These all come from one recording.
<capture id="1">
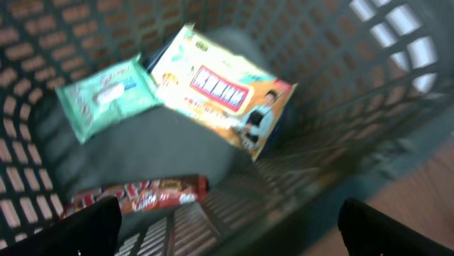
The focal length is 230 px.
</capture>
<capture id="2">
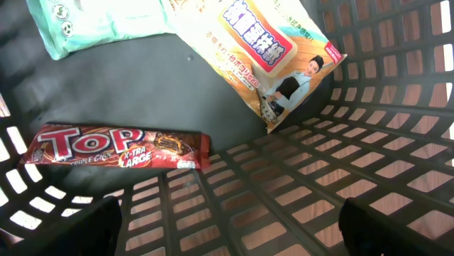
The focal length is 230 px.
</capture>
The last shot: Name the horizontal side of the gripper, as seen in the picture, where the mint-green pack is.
left
